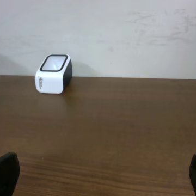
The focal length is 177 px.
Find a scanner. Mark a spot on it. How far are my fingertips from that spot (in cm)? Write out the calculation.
Where the fingertips would meet: pixel (103, 162), depth ≈ 9.5 cm
Scanner: pixel (53, 74), depth ≈ 51.9 cm
Forward = object depth − fingertip depth = 51.9 − 9.5 = 42.4 cm
Right of the fingertips ≈ -14.6 cm
Down from the fingertips ≈ -10.1 cm
Distance = √(forward² + right² + down²) = √(42.4² + (-14.6)² + (-10.1)²) = 46.0 cm
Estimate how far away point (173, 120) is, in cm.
40.4
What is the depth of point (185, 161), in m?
0.303
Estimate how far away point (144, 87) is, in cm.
55.4
